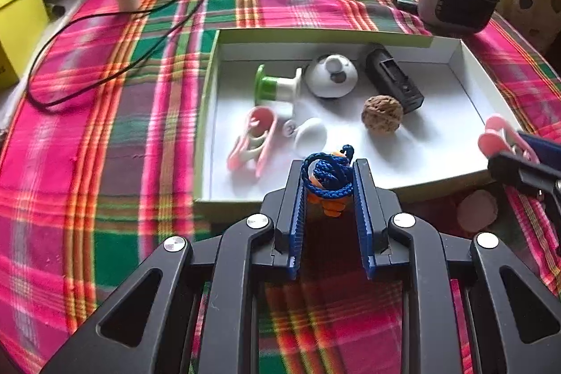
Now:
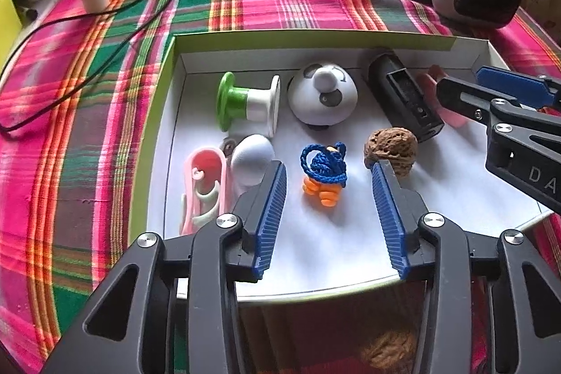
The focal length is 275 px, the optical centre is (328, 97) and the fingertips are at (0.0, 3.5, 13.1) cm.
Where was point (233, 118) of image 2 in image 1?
[265, 97]
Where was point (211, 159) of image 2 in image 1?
[266, 112]
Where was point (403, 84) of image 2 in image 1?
[392, 69]
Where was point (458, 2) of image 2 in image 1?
[438, 10]
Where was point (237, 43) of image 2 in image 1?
[265, 37]
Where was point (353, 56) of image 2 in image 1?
[354, 50]
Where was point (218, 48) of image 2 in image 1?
[250, 41]
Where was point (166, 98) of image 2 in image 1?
[213, 77]
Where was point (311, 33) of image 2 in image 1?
[322, 31]
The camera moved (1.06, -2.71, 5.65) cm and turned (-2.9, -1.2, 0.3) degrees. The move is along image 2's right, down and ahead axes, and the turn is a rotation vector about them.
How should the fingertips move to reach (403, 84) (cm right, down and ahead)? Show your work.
Same point in image 1: (392, 69)
Lens distortion: small
Corrected for the turn = (392, 69) rotated by (2.9, 1.2, -0.3) degrees = (398, 54)
Parallax in y = 54 - 84 = -30 px
Pixels from centre = 54 - 97 = -43 px
Depth = (focal length * move down - pixels from centre * move ahead) / parallax = (275 * (-2.71) - (-43) * 5.65) / (-30) = (-745.25 - (-242.95)) / (-30) = -502.3 / (-30) = 16.7 cm
Right of the camera: about 4.7 cm
Down from the camera: about -0.9 cm
From the fingertips = (right, down, depth) - fingertips = (4.7, -0.9, 16.7) - (0.0, 3.5, 13.1) = (4.7, -4.4, 3.6) cm
Would the fingertips close on that exact spot? no
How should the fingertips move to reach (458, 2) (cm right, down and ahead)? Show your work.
Same point in image 1: (438, 10)
Lens distortion: too large to triangulate
Estimated depth: about 25.4 cm
Right of the camera: about 13.6 cm
Down from the camera: about -10.1 cm
From the fingertips = (right, down, depth) - fingertips = (13.6, -10.1, 25.4) - (0.0, 3.5, 13.1) = (13.6, -13.6, 12.3) cm
Would the fingertips close on that exact spot? no
